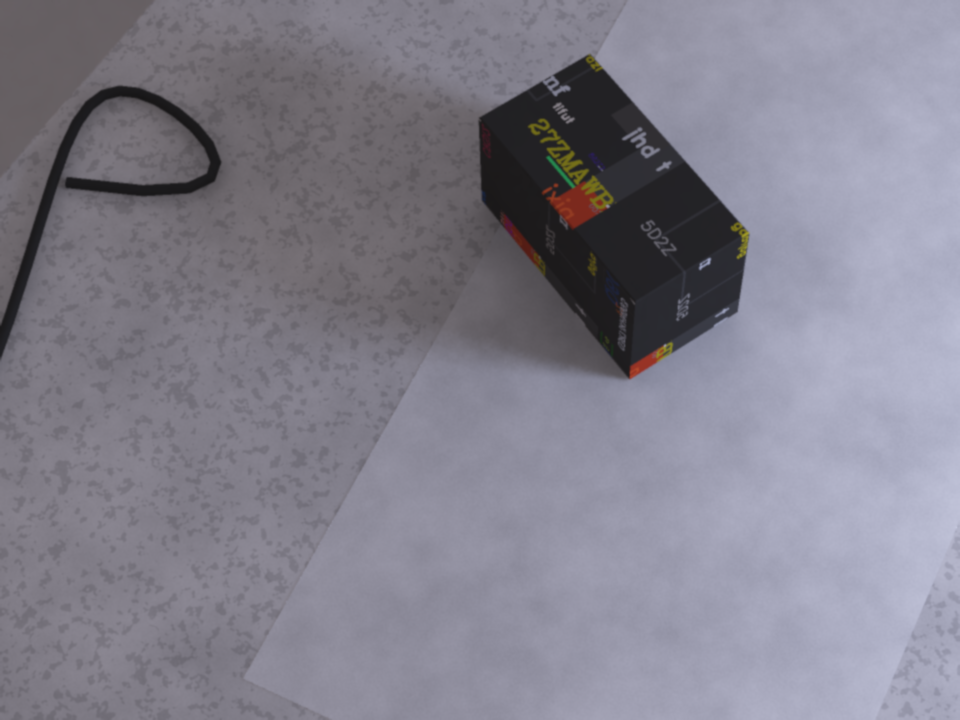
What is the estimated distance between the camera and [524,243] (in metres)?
1.138

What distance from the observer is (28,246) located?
1.148 meters

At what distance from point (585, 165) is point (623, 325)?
0.078 metres

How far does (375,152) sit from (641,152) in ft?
0.527

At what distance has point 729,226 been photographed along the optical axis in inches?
41.88

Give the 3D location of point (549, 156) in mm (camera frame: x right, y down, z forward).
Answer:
(33, -97, 1085)

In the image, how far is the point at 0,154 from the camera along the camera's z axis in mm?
2310

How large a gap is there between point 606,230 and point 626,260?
0.019 m

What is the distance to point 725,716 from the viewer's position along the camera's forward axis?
1.026 meters

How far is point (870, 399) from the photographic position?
1.102 m

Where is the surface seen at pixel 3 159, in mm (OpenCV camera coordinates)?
(-481, -202, 2307)

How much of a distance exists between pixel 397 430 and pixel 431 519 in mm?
50

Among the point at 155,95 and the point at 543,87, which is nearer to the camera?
the point at 543,87

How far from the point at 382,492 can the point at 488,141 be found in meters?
0.177

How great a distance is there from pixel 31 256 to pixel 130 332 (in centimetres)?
6.7

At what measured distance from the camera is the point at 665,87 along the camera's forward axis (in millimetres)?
1194

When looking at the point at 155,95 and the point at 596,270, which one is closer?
the point at 596,270

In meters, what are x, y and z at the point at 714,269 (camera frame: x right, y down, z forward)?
(0.110, -0.042, 1.070)

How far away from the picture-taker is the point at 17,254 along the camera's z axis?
1153 mm

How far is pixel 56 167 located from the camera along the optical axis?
1.171m
